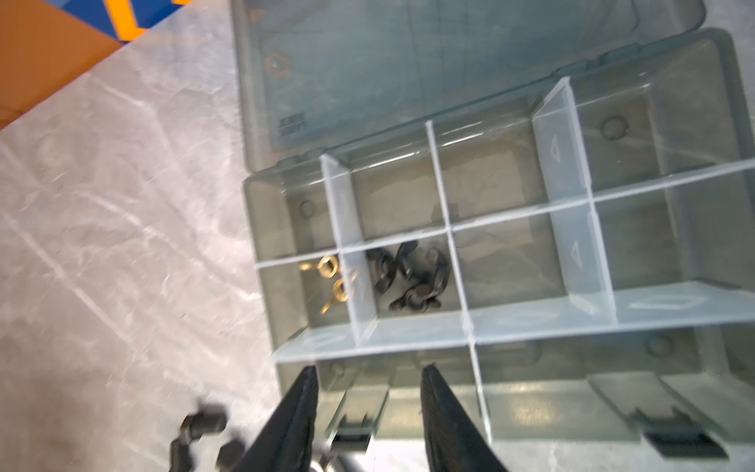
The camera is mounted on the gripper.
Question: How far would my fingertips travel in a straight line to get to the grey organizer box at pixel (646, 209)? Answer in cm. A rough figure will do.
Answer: ~21 cm

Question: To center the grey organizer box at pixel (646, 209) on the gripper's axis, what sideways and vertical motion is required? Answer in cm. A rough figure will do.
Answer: right: 19 cm, up: 2 cm

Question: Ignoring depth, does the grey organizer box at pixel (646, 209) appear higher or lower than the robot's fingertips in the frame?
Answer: higher

